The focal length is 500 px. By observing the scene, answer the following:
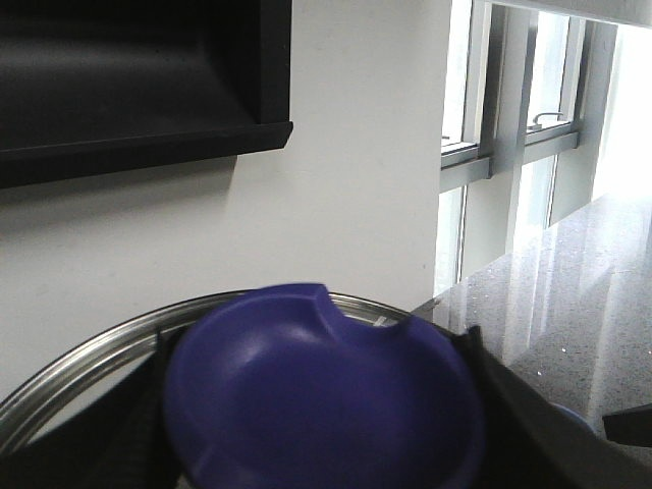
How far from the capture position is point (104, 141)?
32.0 cm

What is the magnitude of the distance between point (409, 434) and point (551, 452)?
0.027m

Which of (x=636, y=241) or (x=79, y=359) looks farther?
(x=636, y=241)

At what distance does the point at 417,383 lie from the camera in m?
0.096

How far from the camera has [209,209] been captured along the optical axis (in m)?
0.474

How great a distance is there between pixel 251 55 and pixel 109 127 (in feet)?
0.411

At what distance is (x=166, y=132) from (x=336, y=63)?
0.861ft

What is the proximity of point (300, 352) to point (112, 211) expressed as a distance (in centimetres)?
34.5

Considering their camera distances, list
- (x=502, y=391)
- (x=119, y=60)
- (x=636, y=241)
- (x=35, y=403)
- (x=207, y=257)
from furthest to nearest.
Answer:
(x=636, y=241) > (x=207, y=257) > (x=119, y=60) > (x=35, y=403) > (x=502, y=391)

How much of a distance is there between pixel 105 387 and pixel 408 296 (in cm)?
64.3

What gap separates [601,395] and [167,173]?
21.36 inches

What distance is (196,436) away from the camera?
8.0 centimetres

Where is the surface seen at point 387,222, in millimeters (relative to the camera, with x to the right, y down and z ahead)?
(85, -2, 699)

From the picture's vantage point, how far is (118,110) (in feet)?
1.130

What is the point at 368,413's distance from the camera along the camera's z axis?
0.305 ft

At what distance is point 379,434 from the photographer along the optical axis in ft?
0.295

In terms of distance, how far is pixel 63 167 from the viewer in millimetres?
307

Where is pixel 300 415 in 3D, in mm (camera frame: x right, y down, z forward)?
(-5, 35, 92)

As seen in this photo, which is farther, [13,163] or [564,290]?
[564,290]

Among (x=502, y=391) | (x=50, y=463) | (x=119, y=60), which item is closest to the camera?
(x=50, y=463)

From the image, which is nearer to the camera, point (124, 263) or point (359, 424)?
point (359, 424)

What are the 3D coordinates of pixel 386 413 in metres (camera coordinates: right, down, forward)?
(0.011, 0.035, 0.093)

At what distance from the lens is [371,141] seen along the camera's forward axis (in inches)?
24.98
